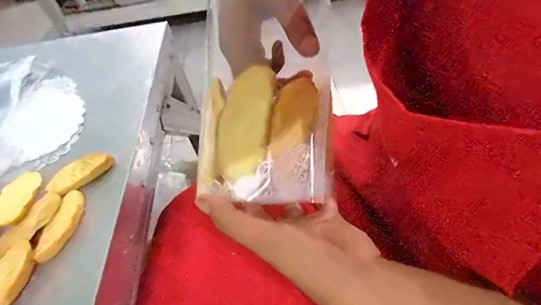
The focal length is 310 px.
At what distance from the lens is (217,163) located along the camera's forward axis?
0.22 metres

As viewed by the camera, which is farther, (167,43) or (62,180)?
(167,43)

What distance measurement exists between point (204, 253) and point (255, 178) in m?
0.29

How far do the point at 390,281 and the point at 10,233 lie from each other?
39.9 cm

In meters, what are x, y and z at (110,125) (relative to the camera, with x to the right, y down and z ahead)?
(-0.256, -0.043, 0.487)

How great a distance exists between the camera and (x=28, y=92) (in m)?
0.56

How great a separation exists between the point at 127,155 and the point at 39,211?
0.392ft

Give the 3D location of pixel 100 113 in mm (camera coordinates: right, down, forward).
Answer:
(-277, -63, 498)

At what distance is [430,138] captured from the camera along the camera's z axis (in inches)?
9.01

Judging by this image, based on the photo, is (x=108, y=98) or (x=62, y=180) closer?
(x=62, y=180)

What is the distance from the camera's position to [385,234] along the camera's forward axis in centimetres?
22.3

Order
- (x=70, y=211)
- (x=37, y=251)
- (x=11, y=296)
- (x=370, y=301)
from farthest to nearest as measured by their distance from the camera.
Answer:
(x=70, y=211)
(x=37, y=251)
(x=11, y=296)
(x=370, y=301)

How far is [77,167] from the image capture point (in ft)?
1.32

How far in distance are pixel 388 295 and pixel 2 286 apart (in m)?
0.36

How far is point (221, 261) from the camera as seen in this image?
448mm

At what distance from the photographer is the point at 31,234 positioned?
13.69 inches

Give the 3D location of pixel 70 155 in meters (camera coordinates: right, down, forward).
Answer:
(-0.294, 0.004, 0.449)

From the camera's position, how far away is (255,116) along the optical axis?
216 millimetres

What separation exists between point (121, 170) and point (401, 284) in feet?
1.18

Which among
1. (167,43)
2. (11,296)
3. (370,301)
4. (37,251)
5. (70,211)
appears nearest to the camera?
(370,301)

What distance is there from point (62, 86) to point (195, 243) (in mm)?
377

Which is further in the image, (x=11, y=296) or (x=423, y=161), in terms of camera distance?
(x=11, y=296)

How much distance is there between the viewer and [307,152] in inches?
9.12
